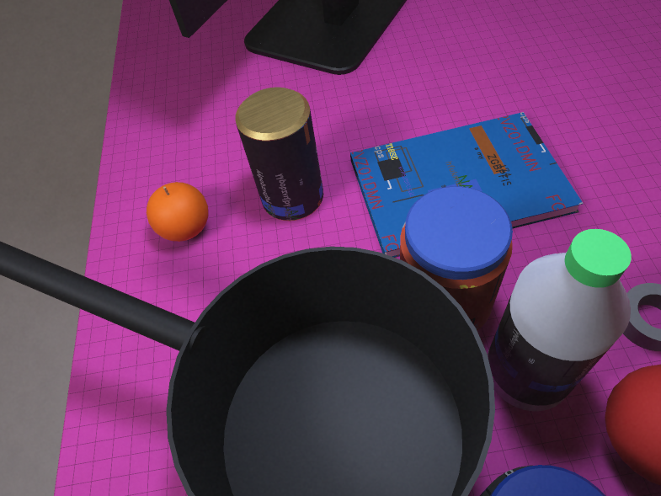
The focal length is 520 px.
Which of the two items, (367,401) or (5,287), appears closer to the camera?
(367,401)

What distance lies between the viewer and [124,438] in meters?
0.428

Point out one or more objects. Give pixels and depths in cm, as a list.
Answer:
- jar (460, 246): 36.6 cm
- book (466, 161): 54.0 cm
- can (281, 152): 45.0 cm
- bottle (561, 321): 30.4 cm

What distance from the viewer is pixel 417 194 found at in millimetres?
522

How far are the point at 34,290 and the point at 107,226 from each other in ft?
4.182

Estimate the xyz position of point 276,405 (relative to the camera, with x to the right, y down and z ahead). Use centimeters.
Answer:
(-4.4, 12.9, 42.7)

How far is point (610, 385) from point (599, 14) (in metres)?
0.502

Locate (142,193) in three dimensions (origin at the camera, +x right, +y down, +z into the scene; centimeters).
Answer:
(-20.8, -6.1, 57.7)

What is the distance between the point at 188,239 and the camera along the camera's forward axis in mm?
522

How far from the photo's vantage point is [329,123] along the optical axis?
610mm

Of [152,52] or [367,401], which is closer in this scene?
[367,401]

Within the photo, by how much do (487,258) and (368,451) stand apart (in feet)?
0.571

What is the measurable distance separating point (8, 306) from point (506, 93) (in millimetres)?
1590

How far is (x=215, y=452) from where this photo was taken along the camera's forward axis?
0.387 m

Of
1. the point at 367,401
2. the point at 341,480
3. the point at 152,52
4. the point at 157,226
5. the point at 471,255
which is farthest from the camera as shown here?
the point at 152,52

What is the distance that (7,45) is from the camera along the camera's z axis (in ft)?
7.860

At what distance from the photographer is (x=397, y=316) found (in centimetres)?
42.6

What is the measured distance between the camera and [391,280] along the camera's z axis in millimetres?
386
